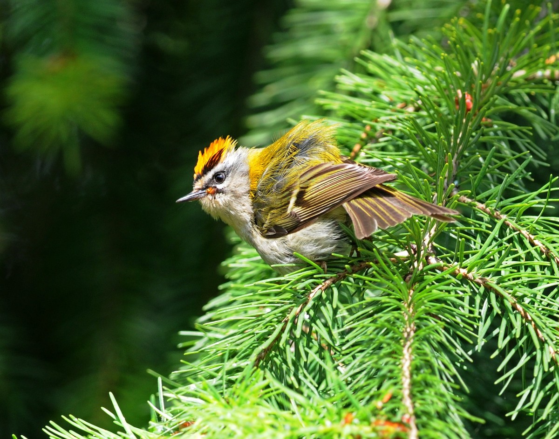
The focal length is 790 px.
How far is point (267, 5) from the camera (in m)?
0.33
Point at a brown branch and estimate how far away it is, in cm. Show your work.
Location: (306, 302)
Endpoints: (254, 363), (368, 261)
Size in the image = sqrt((368 - 254)^2 + (363 - 261)^2) = 153 px
True size: about 4.1 cm
Distance = focal length * true size / size in the image = 790 * 4.1 / 153 = 21.2 cm
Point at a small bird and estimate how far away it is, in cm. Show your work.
Location: (299, 196)
Endpoints: (194, 181), (453, 214)
Size in the image = sqrt((453 - 194)^2 + (214 - 181)^2) = 261 px
True size: about 8.9 cm
Distance = focal length * true size / size in the image = 790 * 8.9 / 261 = 26.9 cm
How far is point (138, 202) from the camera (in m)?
0.33
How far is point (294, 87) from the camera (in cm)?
30.4
